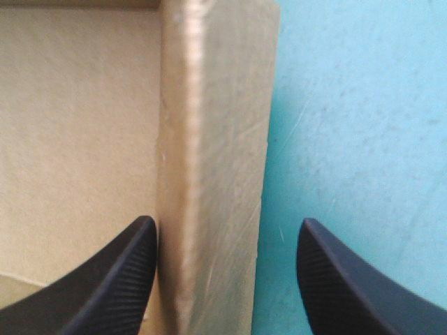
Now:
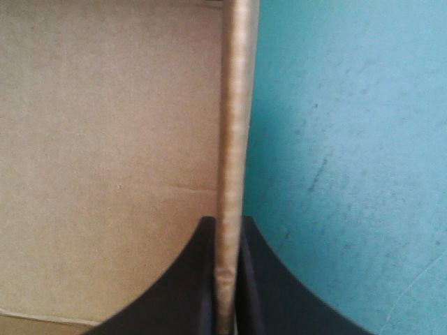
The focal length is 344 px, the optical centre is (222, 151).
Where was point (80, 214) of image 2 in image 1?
out of view
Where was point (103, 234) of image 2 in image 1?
out of view
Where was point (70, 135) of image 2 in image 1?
out of view
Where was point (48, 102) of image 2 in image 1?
out of view
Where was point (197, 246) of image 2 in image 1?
on the gripper
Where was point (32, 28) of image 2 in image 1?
out of view
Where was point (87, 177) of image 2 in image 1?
out of view
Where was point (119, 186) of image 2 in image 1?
out of view
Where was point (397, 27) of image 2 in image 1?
out of view
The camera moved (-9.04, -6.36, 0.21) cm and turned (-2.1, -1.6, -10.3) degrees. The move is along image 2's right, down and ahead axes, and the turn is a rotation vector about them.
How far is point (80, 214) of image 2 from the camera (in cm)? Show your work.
Match in image 1: out of view, so can't triangulate
Depth: about 17.5 cm
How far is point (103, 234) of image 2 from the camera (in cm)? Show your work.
Match in image 1: out of view, so can't triangulate
Depth: about 17.6 cm
